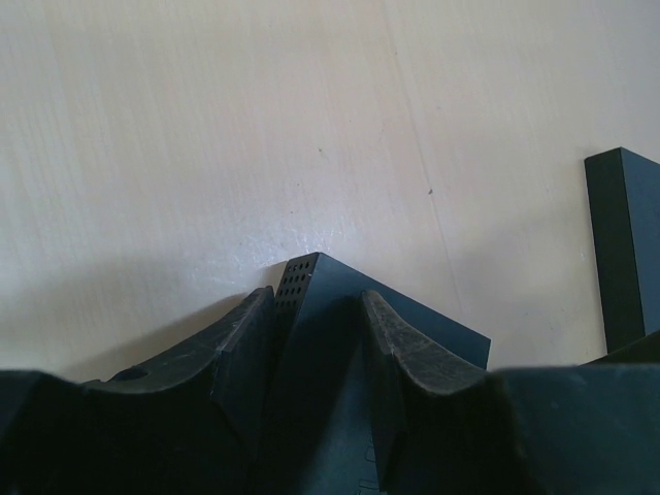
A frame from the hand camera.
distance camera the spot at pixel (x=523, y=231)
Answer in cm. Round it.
It's roughly 25 cm from the lens.
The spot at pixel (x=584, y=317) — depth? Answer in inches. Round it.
11 in from the camera.
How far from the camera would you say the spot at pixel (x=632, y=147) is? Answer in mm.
The camera is 361 mm from the spot at pixel (x=632, y=147).
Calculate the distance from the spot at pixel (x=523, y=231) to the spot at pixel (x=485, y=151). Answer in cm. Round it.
~6 cm
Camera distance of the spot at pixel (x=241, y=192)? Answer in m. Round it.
I'd say 0.15 m.
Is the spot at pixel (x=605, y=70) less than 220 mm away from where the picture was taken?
no
